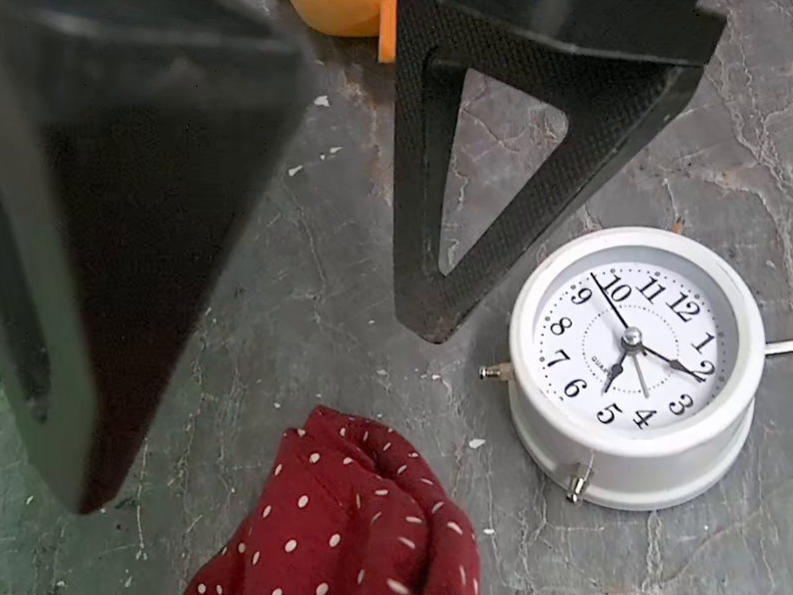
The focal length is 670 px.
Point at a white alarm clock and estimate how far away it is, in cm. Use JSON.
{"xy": [638, 318], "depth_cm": 23.7}
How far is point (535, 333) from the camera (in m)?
0.240
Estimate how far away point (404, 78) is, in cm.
13.5
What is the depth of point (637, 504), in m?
0.229
